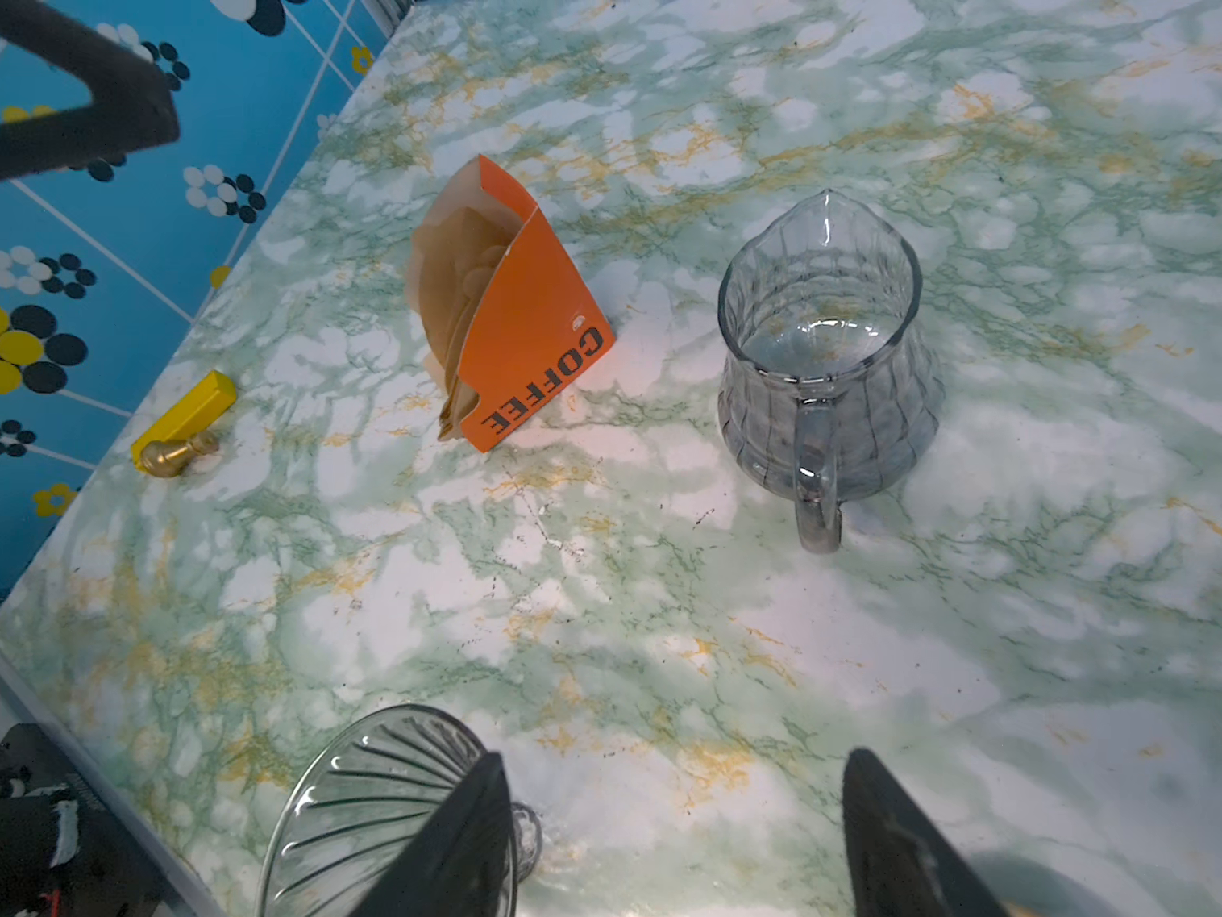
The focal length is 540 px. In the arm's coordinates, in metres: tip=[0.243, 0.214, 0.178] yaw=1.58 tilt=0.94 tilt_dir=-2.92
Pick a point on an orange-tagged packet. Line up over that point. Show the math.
Orange-tagged packet: pixel (501, 319)
Going straight down, the gripper lands at: (775, 754)
Offset right in the image ≈ -0.109 m
Offset up in the image ≈ 0.186 m
Image right, in the arm's axes = (cos(yaw), sin(yaw)) = (cos(1.58), sin(1.58)) = (-0.009, 1.000)
Image up, in the arm's axes = (-sin(yaw), cos(yaw)) = (-1.000, -0.009)
Move = offset right × image right + offset up × image up = -0.109 × (-0.009, 1.000) + 0.186 × (-1.000, -0.009) = (-0.185, -0.111) m
New position = tip + move = (0.243, 0.214) + (-0.185, -0.111) = (0.058, 0.103) m
Length of the move = √((-0.185)² + (-0.111)²) = 0.216 m
Lined up before the move (within 0.02 m)? 0.216 ≥ 0.02, so no
